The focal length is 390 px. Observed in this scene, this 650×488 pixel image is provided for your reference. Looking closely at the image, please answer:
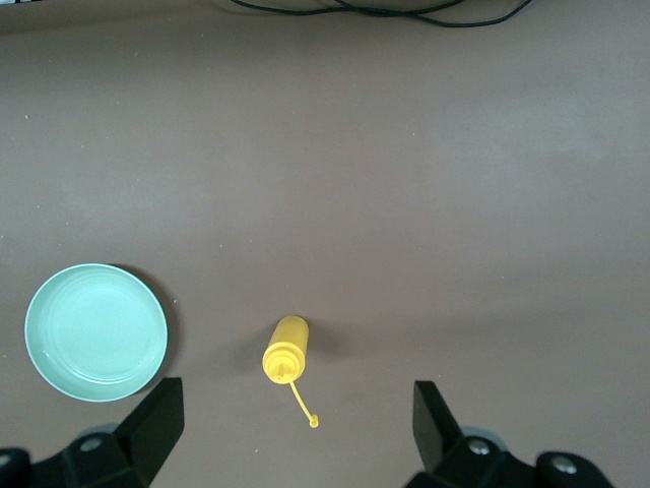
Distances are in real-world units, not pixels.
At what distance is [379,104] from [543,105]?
237 mm

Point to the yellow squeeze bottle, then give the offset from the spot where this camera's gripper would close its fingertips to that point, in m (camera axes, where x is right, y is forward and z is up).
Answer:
(284, 350), offset (-0.037, 0.273, -0.056)

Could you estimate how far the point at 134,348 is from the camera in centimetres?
56.9

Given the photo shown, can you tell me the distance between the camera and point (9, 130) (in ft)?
1.809

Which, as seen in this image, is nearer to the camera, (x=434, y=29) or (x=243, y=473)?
(x=434, y=29)

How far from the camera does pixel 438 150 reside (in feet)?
1.841

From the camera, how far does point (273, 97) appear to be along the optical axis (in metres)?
0.553

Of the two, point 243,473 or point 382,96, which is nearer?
point 382,96

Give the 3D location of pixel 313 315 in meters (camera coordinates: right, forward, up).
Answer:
(-0.021, 0.576, -0.102)

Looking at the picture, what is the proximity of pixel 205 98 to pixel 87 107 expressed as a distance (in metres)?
0.168

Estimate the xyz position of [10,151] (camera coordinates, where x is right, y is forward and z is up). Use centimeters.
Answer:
(-45.1, 55.3, 13.3)

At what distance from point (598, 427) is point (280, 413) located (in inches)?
19.06

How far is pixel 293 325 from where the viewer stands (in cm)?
52.4

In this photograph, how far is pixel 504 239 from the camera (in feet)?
1.872

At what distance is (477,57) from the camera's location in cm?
55.3

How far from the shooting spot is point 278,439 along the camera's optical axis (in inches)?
23.18

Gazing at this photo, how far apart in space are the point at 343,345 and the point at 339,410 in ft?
0.328
